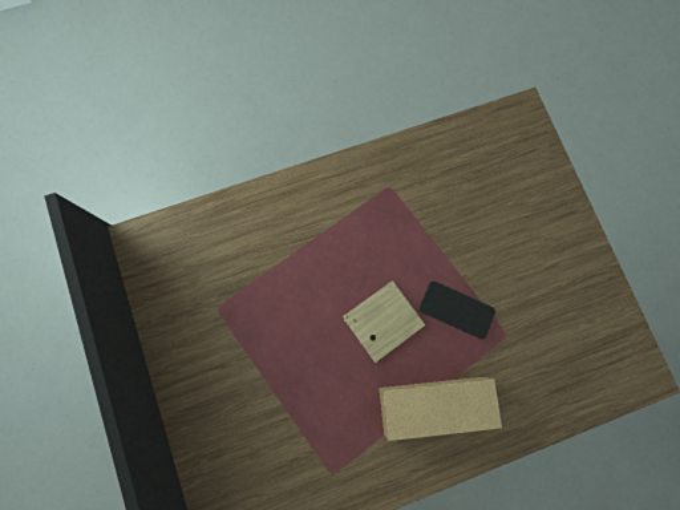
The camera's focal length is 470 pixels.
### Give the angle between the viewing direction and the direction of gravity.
approximately 11°

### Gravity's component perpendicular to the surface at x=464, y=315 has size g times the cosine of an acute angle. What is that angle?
approximately 0°

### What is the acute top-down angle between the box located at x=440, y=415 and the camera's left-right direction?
approximately 6°

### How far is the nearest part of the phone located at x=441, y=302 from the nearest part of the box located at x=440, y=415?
approximately 3.2 inches

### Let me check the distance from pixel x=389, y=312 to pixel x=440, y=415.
approximately 9.2 inches

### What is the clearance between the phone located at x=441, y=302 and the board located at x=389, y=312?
approximately 0.4 inches

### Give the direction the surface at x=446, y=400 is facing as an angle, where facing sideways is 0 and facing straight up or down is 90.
approximately 90°

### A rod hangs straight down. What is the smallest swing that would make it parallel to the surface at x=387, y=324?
approximately 90°

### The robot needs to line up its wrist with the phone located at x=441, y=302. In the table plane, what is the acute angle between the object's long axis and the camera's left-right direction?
approximately 24°

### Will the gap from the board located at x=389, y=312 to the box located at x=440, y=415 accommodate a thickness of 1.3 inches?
yep

